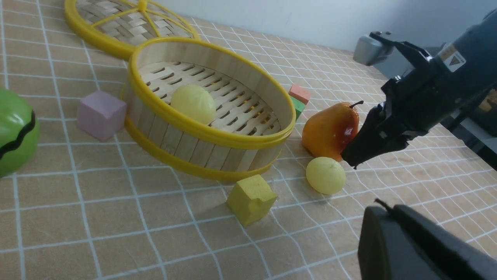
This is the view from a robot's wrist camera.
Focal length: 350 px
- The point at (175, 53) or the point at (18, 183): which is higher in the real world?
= point at (175, 53)
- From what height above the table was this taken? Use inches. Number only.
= 10.5
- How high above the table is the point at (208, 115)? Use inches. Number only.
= 1.6
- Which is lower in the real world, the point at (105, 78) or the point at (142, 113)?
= point at (105, 78)
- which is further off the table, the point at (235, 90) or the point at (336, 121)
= point at (336, 121)
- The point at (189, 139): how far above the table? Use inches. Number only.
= 1.7
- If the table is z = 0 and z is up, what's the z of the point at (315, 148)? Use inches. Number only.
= 0.8
